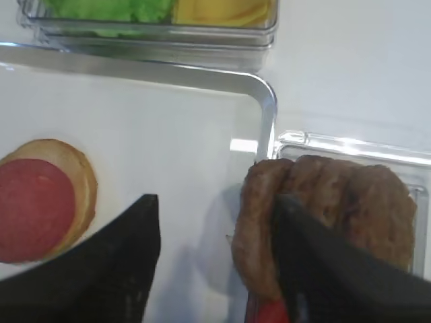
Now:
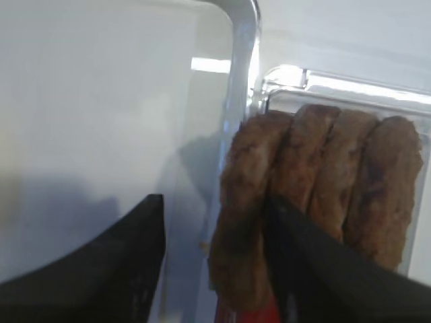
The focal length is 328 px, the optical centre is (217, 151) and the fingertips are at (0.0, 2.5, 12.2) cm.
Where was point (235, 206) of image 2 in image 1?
[248, 208]
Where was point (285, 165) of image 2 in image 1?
[285, 190]
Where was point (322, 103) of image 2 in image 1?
[319, 154]
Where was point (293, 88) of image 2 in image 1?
[298, 144]
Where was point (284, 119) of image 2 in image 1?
[287, 161]
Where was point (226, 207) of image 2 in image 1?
[243, 209]
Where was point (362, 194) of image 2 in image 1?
[344, 213]
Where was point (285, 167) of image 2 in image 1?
[284, 191]
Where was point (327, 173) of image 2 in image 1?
[316, 196]
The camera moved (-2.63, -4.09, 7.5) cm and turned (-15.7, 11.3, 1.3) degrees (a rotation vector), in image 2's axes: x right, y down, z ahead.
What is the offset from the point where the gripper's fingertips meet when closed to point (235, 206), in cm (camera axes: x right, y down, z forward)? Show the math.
Same point in image 1: (248, 208)
Lens distortion: small
Corrected for the turn = (248, 208) rotated by (15.7, -11.3, -1.3) degrees = (183, 117)
Shift in y = 117 - 206 = -89 px
Pixels from centre = 117 - 151 = -34 px
Depth = (focal length · move down - pixels from centre · move ahead) / shift = (328 · (-4.09) - (-34) · 7.5) / (-89) = (-1341.52 - (-255)) / (-89) = -1086.52 / (-89) = 12.2 cm
Right of the camera = (x - centre x) · depth / focal length = (235 - 217) · 12.2 / 328 = 0.7 cm
Down from the camera = (y - centre y) · depth / focal length = (206 - 151) · 12.2 / 328 = 2.0 cm
Offset = (right, down, depth) - fingertips = (0.7, 2.0, 12.2) - (0.0, 2.5, 12.2) = (0.7, -0.5, 0.0) cm
If I closed now, would that point be between the fingertips? yes
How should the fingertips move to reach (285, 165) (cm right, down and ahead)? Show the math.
Same point in image 1: (285, 190)
Lens distortion: small
Corrected for the turn = (285, 190) rotated by (15.7, -11.3, -1.3) degrees = (219, 99)
Shift in x = 219 - 285 = -66 px
Pixels from centre = 219 - 217 = 2 px
Depth = (focal length · move right - pixels from centre · move ahead) / shift = (328 · (-2.63) - 2 · 7.5) / (-66) = (-862.64 - 15) / (-66) = -877.64 / (-66) = 13.3 cm
Right of the camera = (x - centre x) · depth / focal length = (285 - 217) · 13.3 / 328 = 2.8 cm
Down from the camera = (y - centre y) · depth / focal length = (165 - 151) · 13.3 / 328 = 0.6 cm
Offset = (right, down, depth) - fingertips = (2.8, 0.6, 13.3) - (0.0, 2.5, 12.2) = (2.8, -1.9, 1.1) cm
If I closed now, would that point be between the fingertips? no
